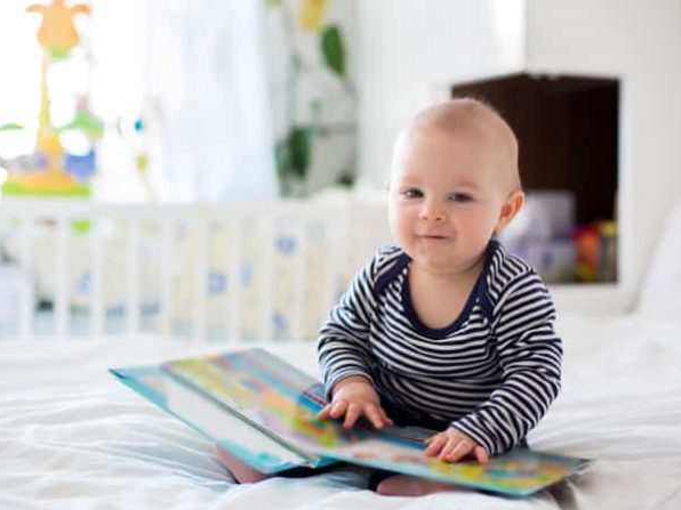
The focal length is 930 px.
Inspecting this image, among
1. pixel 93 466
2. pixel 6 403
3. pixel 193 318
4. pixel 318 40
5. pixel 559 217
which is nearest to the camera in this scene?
pixel 93 466

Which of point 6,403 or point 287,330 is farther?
point 287,330

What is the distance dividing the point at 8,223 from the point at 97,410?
135cm

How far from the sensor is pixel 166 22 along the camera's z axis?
101 inches

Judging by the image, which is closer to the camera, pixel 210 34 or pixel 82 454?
pixel 82 454

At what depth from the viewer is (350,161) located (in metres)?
3.07

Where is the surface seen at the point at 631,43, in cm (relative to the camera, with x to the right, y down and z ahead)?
(70, -51, 226)

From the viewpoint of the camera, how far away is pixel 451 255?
97cm

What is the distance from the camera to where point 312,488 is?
0.83 metres

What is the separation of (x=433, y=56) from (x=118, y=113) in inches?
35.3

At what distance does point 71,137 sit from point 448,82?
3.40 feet

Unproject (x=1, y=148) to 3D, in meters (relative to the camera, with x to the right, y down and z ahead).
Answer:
(-0.90, -0.28, 2.49)

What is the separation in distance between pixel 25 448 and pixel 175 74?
181 centimetres

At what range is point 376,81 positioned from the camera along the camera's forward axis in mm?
2877

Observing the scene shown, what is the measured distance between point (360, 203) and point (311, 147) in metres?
0.78

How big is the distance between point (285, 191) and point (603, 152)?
981 millimetres

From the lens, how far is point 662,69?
2305 mm

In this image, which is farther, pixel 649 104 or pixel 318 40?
pixel 318 40

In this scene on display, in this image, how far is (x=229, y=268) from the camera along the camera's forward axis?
2.14 metres

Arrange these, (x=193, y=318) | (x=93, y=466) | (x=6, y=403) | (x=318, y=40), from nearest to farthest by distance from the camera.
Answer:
(x=93, y=466), (x=6, y=403), (x=193, y=318), (x=318, y=40)

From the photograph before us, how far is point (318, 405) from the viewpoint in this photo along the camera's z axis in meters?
1.01

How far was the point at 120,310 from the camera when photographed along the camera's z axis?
7.66 feet

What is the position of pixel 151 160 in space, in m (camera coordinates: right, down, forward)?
(-0.53, -0.27, 2.64)
